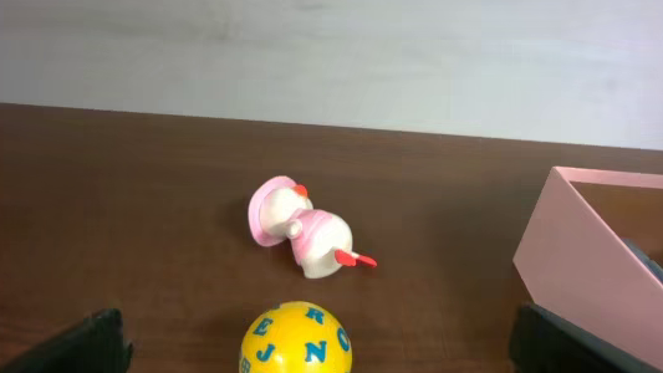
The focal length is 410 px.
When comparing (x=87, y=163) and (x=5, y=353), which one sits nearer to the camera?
(x=5, y=353)

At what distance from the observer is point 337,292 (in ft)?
1.092

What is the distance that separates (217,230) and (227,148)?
174 mm

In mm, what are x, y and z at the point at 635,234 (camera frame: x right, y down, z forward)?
(260, 41, 347)

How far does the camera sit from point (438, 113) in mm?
613

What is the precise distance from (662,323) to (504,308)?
123 millimetres

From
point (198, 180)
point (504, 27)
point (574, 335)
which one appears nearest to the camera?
point (574, 335)

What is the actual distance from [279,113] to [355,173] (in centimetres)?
17.8

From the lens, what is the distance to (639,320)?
232mm

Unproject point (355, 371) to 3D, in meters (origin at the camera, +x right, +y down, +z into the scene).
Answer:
(0.016, 0.125, 0.273)

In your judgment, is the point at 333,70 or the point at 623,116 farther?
the point at 623,116

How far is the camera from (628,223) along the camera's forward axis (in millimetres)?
341

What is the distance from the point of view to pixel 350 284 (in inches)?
13.48

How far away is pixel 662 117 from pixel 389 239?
527mm

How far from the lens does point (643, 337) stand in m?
0.228

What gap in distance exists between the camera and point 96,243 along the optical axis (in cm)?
35.7

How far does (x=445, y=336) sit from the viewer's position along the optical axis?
11.98 inches

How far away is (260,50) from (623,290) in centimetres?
49.3

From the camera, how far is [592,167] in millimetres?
575

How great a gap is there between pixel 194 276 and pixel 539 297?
0.286 meters

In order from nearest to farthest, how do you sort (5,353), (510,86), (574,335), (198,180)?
1. (574,335)
2. (5,353)
3. (198,180)
4. (510,86)

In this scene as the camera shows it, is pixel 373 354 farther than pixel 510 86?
No

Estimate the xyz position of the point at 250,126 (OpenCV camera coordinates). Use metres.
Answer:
(-0.120, -0.089, 0.595)
